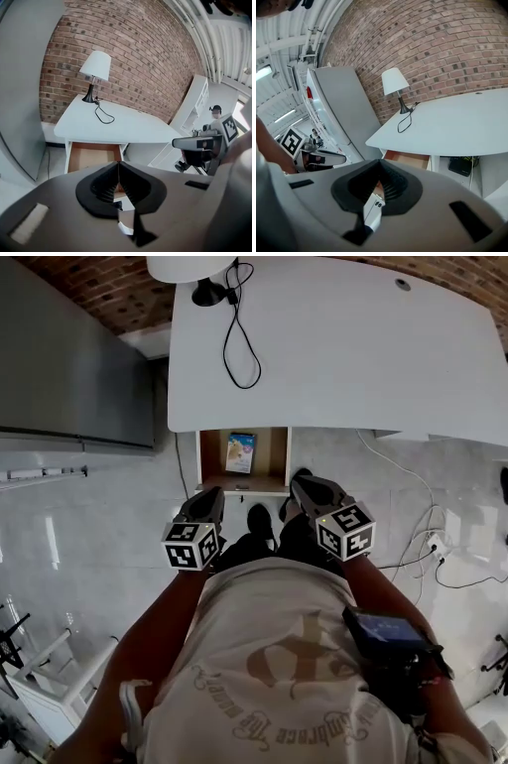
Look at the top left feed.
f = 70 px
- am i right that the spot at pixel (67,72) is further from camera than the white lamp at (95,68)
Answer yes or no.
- yes
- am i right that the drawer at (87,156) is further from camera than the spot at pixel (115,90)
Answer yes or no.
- no
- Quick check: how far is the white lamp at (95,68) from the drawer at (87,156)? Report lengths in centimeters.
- Roughly 55.2 centimeters.
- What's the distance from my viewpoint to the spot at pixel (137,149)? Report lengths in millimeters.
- 1065 millimeters from the camera.
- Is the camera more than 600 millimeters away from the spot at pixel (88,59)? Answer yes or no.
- no
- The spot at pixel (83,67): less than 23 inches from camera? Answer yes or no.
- yes
